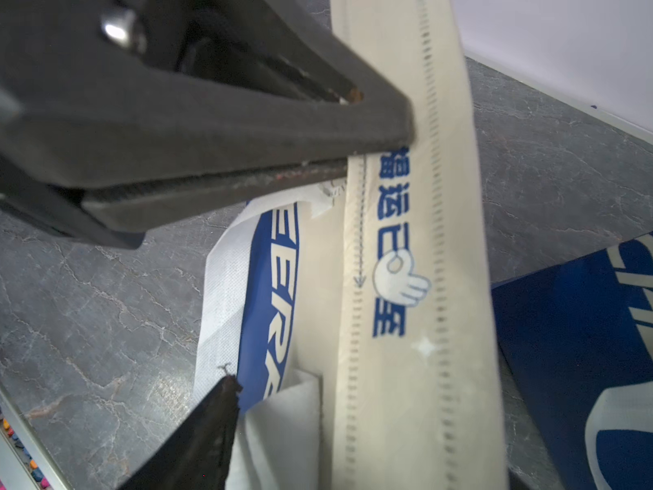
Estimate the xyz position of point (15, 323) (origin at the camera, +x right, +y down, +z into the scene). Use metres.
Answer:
(-0.369, 0.087, 0.319)

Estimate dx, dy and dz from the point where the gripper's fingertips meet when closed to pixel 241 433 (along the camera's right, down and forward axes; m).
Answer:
(-0.030, 0.016, 0.005)

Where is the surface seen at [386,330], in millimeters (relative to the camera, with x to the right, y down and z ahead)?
(14, 18, 65)

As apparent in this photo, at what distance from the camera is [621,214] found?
34.3cm

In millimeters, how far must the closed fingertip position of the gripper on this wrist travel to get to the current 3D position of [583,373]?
207

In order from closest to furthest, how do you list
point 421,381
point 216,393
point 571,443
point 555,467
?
point 421,381 < point 216,393 < point 571,443 < point 555,467

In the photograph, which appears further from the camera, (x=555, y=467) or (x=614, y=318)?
(x=555, y=467)

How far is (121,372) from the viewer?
299 millimetres

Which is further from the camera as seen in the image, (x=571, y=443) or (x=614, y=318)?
(x=571, y=443)

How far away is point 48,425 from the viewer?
286 mm

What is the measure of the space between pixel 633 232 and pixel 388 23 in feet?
1.411

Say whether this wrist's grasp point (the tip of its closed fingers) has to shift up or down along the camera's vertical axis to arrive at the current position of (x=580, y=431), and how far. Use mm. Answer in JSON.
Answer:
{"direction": "down", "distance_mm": 76}

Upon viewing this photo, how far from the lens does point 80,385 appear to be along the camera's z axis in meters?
0.297

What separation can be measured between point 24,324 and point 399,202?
0.461 meters

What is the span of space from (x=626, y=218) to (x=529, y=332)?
0.237 metres

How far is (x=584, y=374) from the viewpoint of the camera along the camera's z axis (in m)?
0.195

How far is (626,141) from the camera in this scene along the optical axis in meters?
0.375

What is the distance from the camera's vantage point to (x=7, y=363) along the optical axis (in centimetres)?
30.5

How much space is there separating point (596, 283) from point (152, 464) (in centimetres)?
24.8

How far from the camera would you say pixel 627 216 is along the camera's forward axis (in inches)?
13.46

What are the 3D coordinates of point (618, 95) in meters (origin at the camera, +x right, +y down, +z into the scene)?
(0.406, -0.194, 0.383)

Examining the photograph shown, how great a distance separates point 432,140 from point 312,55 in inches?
1.38

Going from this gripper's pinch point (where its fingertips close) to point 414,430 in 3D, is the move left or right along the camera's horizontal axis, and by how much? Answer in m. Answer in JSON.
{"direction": "right", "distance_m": 0.020}

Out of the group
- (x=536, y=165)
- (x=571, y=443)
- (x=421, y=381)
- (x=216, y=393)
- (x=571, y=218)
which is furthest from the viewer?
(x=536, y=165)

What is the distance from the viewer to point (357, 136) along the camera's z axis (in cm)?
6.3

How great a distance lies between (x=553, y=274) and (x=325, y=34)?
237 mm

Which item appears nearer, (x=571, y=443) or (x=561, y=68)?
(x=571, y=443)
